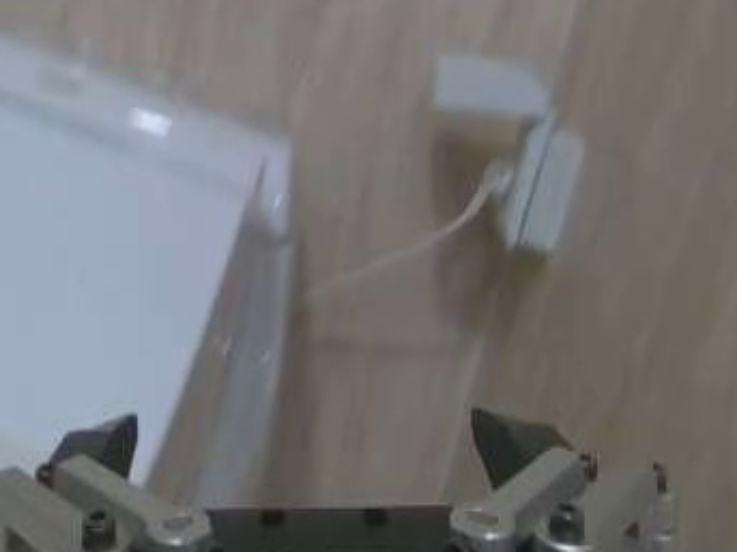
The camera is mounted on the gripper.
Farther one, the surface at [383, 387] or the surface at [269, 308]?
surface at [383, 387]
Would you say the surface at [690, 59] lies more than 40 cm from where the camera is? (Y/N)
Y.
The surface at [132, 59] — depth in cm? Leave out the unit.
81.1
